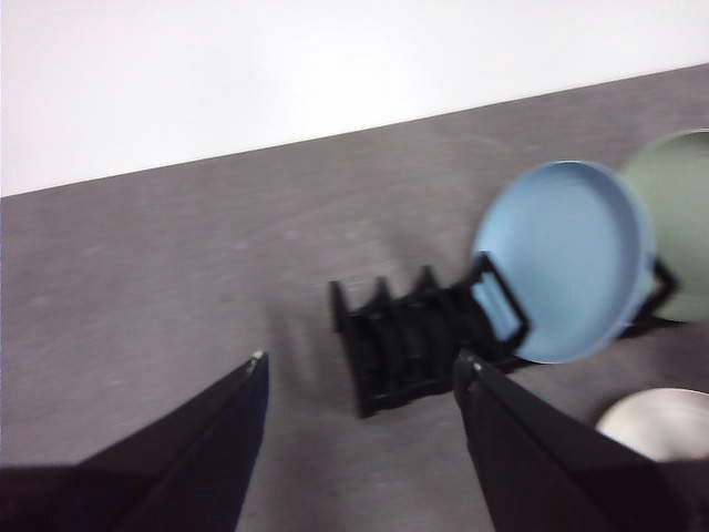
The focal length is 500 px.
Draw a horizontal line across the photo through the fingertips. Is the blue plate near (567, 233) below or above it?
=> above
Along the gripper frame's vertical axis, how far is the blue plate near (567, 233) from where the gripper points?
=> down by 7.7 cm
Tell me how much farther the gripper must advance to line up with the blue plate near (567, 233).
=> 38.1 cm
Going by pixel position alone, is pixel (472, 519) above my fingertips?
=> no
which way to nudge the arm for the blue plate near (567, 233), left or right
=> right
